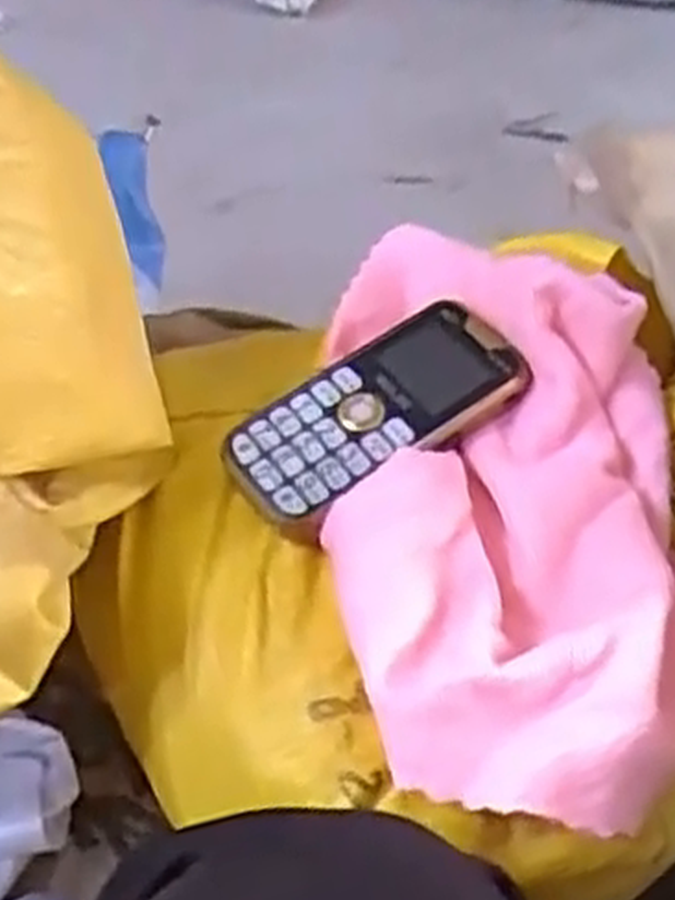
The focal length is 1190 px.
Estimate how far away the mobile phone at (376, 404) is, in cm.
49.3
